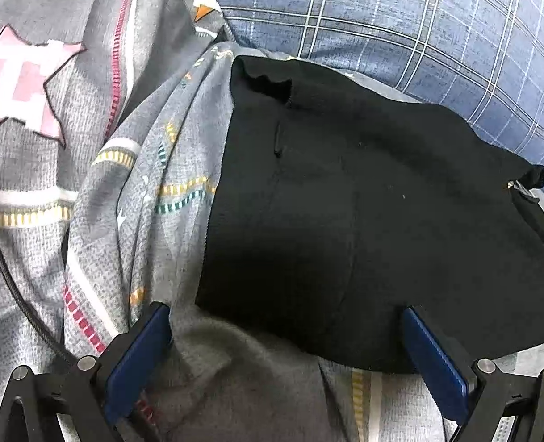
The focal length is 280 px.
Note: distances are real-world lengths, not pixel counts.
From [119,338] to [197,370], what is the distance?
0.109 feet

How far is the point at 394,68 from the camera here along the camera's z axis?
32.9 cm

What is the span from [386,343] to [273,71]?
0.199 metres

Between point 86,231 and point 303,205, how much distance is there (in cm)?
10.2

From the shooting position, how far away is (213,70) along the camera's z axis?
0.731 feet

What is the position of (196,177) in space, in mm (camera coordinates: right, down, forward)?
(-42, -24, 146)

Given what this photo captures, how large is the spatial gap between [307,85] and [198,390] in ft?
0.632

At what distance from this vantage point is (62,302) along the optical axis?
8.7cm

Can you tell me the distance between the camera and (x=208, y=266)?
0.377 feet

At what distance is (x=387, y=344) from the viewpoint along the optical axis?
4.44 inches

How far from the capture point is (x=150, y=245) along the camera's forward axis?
0.374 ft

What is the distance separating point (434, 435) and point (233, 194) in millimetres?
167

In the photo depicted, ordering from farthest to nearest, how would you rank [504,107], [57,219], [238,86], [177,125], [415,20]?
1. [504,107]
2. [415,20]
3. [238,86]
4. [177,125]
5. [57,219]

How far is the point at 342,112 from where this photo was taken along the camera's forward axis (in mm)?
180

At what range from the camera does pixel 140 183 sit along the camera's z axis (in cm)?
12.6

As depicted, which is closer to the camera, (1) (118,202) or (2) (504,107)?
(1) (118,202)

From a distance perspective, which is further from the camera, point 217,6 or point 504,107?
point 504,107

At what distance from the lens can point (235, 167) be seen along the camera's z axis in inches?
5.80

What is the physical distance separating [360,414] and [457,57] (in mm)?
464

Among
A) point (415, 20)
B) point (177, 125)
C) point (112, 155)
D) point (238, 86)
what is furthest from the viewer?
point (415, 20)

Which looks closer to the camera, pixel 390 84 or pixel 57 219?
pixel 57 219

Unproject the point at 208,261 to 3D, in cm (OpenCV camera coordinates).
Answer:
(-2.8, 1.7, 11.6)

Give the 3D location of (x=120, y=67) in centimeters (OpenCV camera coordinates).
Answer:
(-10.2, -10.3, 14.2)
